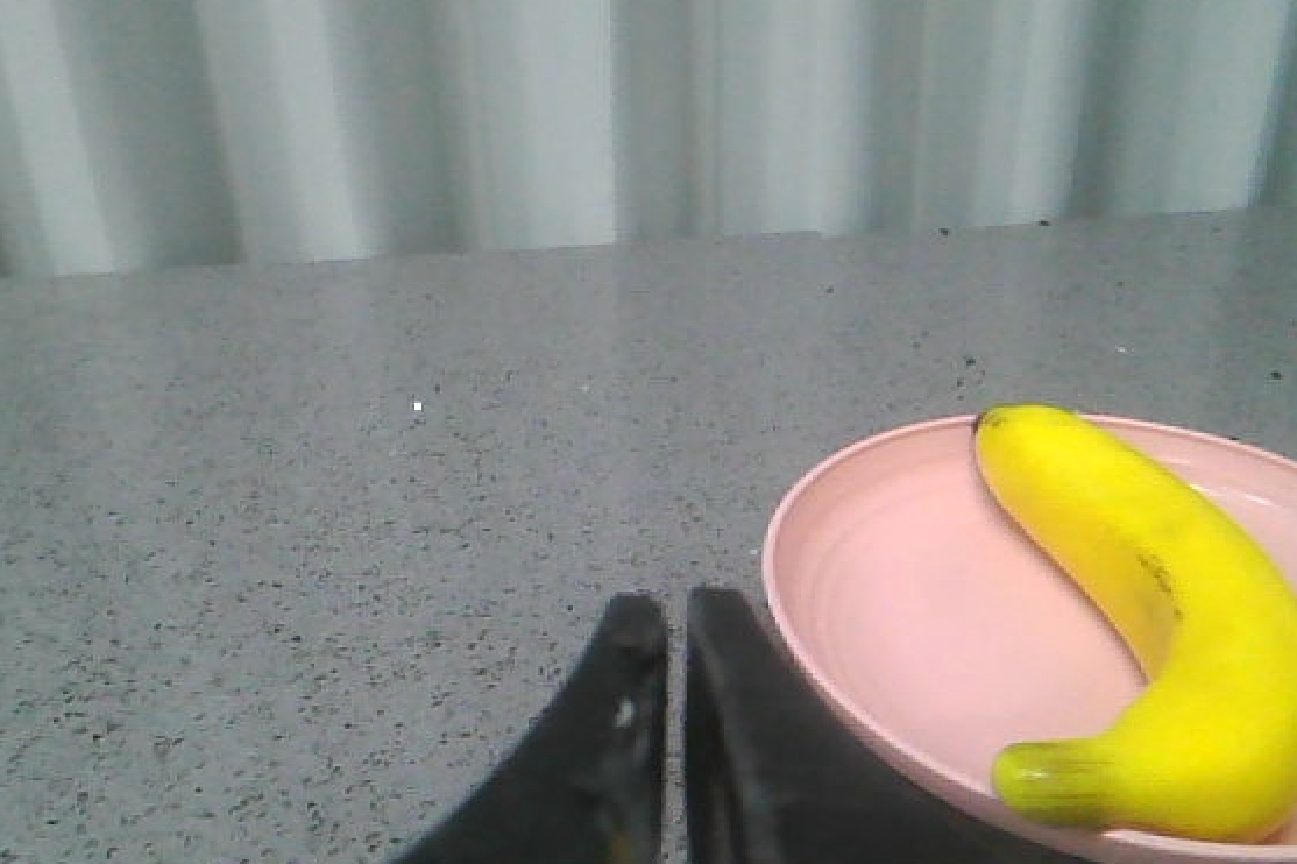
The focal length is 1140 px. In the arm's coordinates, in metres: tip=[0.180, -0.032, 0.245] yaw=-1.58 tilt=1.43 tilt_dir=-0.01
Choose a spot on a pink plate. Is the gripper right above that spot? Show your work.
Pink plate: at (899, 615)
Where the gripper would land: below the image
Offset right in the image ≈ 0.079 m
Offset up in the image ≈ 0.192 m
Image right, in the arm's axes = (cos(yaw), sin(yaw)) = (cos(-1.58), sin(-1.58)) = (-0.009, -1.000)
Image up, in the arm's axes = (-sin(yaw), cos(yaw)) = (1.000, -0.009)
Move = offset right × image right + offset up × image up = 0.079 × (-0.009, -1.000) + 0.192 × (1.000, -0.009) = (0.191, -0.081) m
New position = tip + move = (0.180, -0.032) + (0.191, -0.081) = (0.371, -0.113) m
Length of the move = √(0.191² + (-0.081)²) = 0.207 m
Lined up (within 0.02 m)? 0.207 ≥ 0.02, so no
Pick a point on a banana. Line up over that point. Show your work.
Banana: at (1170, 615)
Where the gripper would land: below the image
Offset right in the image ≈ 0.134 m
Offset up in the image ≈ 0.145 m
Image right, in the arm's axes = (cos(yaw), sin(yaw)) = (cos(-1.58), sin(-1.58)) = (-0.009, -1.000)
Image up, in the arm's axes = (-sin(yaw), cos(yaw)) = (1.000, -0.009)
Move = offset right × image right + offset up × image up = 0.134 × (-0.009, -1.000) + 0.145 × (1.000, -0.009) = (0.144, -0.135) m
New position = tip + move = (0.180, -0.032) + (0.144, -0.135) = (0.324, -0.167) m
Length of the move = √(0.144² + (-0.135)²) = 0.197 m
Lined up to begin with (within 0.02 m)? 0.197 ≥ 0.02, so no
